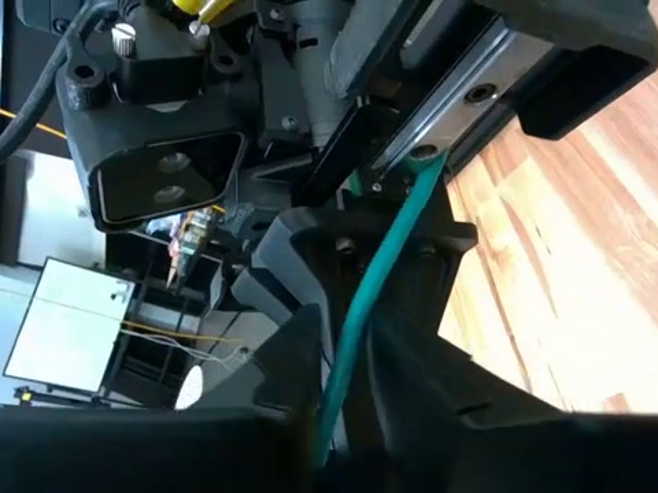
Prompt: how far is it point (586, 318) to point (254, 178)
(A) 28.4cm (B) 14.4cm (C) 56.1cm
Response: (A)

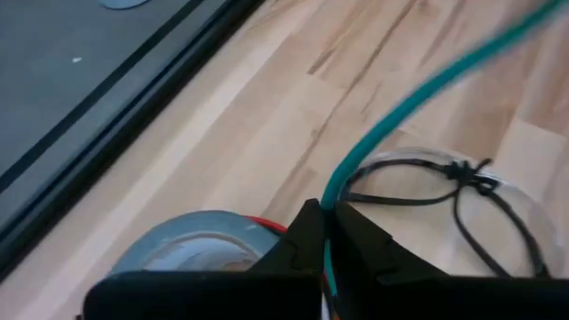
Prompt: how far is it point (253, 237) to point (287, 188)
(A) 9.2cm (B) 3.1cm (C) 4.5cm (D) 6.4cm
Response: (A)

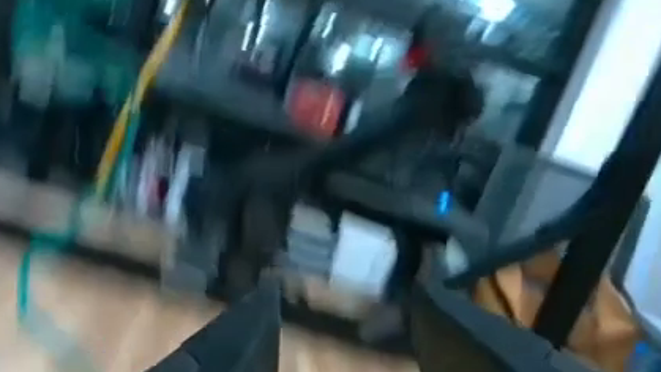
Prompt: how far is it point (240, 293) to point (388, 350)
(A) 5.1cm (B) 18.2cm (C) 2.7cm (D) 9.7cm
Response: (B)

